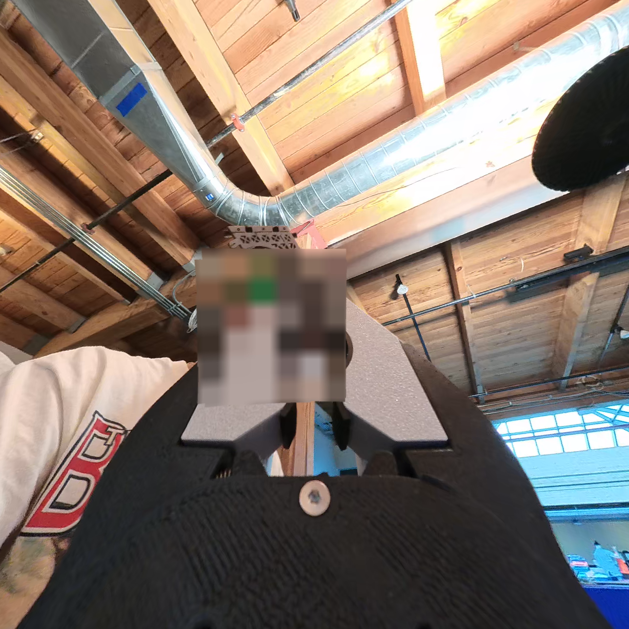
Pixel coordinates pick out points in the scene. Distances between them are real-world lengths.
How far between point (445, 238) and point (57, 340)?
5.412 m

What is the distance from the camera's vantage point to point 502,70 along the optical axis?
1382 millimetres

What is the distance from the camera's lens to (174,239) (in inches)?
103.84

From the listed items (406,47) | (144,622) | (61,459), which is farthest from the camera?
(406,47)

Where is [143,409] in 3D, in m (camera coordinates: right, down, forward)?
(-0.229, 0.127, 0.353)

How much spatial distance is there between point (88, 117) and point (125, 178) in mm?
503

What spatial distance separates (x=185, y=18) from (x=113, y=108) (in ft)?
2.252

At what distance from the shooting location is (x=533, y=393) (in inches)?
190.10

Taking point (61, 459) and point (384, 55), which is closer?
point (61, 459)

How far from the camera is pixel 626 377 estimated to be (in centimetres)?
434.0

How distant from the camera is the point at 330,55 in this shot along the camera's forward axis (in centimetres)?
147.4

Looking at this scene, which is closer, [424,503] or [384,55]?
[424,503]

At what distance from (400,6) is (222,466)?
2.106 m

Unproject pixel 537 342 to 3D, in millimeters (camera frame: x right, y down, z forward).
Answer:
(3459, 434, 4089)

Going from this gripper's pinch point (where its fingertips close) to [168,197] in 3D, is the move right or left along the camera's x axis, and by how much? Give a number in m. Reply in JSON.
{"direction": "left", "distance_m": 1.451}

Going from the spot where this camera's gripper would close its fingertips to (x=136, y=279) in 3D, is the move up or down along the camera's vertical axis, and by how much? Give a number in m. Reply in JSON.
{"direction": "up", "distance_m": 0.350}

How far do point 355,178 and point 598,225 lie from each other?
8.316 ft

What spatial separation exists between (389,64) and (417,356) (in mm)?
2609

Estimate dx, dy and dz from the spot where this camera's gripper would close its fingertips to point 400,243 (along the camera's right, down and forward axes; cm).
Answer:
(69.3, -56.0, 197.4)

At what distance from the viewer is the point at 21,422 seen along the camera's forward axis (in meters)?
0.242

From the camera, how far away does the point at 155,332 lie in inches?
149.03

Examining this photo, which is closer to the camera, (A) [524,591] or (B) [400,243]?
(A) [524,591]

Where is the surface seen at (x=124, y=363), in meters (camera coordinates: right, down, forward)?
(-0.256, 0.066, 0.356)

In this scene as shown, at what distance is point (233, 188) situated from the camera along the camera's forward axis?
1840mm

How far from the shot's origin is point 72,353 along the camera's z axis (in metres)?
0.317

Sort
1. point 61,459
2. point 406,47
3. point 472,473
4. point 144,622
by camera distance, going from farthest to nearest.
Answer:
point 406,47
point 61,459
point 472,473
point 144,622

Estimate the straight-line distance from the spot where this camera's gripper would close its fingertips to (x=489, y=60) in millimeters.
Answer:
2771
